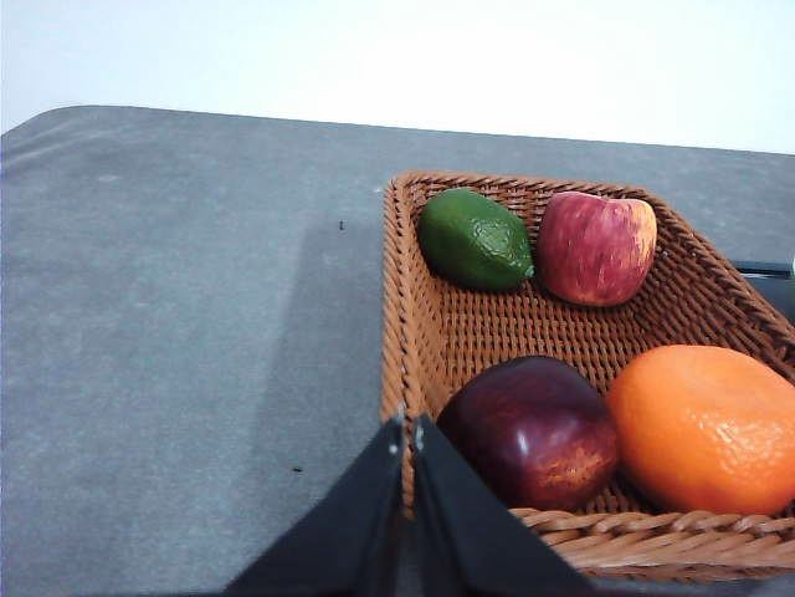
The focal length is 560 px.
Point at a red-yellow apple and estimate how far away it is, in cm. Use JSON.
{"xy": [594, 245], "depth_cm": 32.9}
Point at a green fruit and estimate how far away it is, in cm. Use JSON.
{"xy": [473, 241], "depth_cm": 34.6}
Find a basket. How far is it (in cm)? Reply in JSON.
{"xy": [445, 332], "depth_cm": 33.4}
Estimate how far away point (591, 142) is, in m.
0.726
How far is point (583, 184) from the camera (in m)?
0.405
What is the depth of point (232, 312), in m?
0.352
